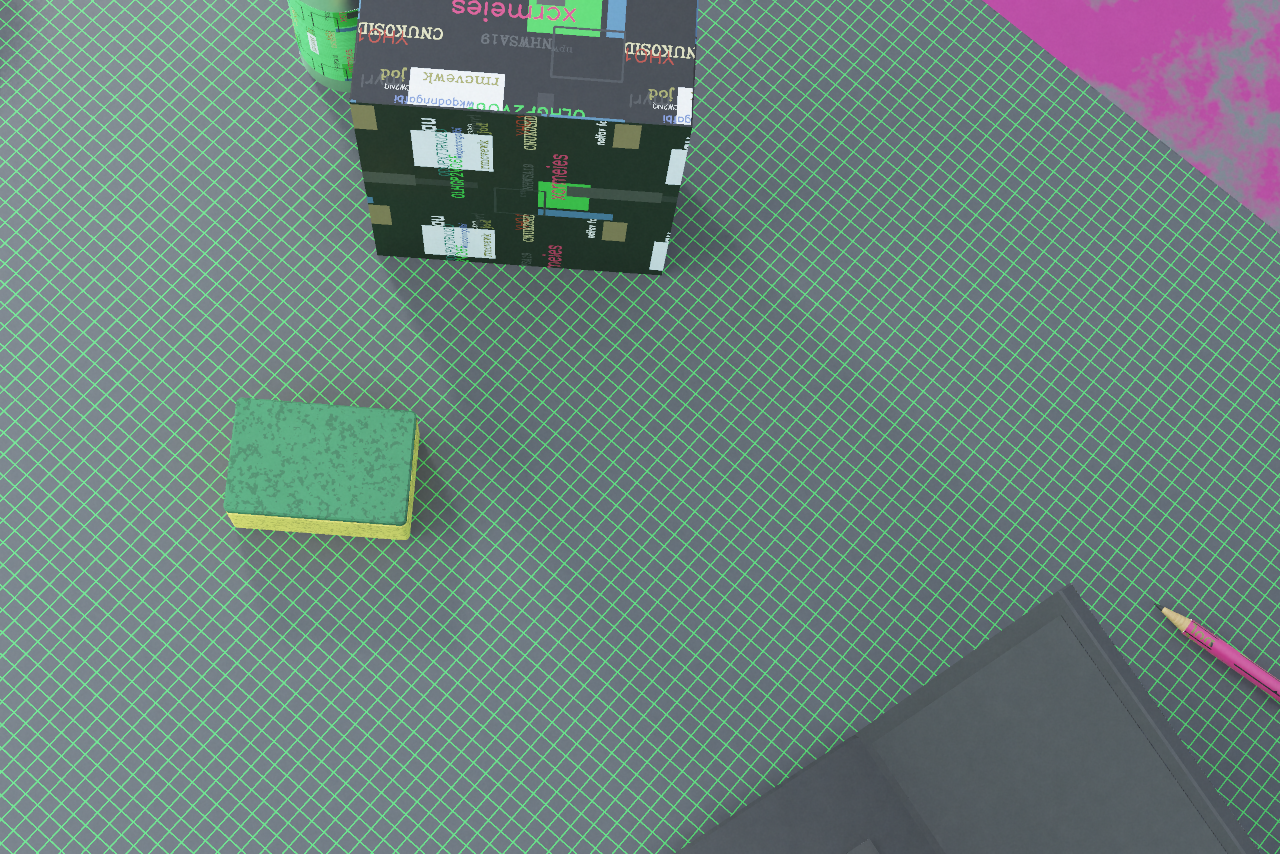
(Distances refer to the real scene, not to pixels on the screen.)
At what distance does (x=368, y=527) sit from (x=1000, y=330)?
366mm

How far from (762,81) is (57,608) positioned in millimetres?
486

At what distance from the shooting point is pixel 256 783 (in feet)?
3.447

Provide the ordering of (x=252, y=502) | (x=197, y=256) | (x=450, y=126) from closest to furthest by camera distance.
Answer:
(x=450, y=126)
(x=252, y=502)
(x=197, y=256)

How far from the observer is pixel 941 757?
100.6 centimetres

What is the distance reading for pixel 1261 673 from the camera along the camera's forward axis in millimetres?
1088

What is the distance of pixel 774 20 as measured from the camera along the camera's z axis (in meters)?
1.184

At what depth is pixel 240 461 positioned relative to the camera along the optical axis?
3.457 feet

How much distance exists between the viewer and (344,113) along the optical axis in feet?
3.781

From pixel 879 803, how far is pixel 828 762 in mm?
33

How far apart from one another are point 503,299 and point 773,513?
0.189 metres

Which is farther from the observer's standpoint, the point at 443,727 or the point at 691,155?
the point at 691,155

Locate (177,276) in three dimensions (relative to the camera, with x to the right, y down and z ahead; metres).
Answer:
(-0.253, -0.082, 1.121)

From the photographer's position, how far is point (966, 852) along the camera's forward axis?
102.5 cm

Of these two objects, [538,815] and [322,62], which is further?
[322,62]

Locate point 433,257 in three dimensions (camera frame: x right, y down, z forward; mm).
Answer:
(-114, -93, 1129)

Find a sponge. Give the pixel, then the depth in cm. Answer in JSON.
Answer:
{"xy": [322, 468], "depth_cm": 105.5}

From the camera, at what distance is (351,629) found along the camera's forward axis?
42.31 inches
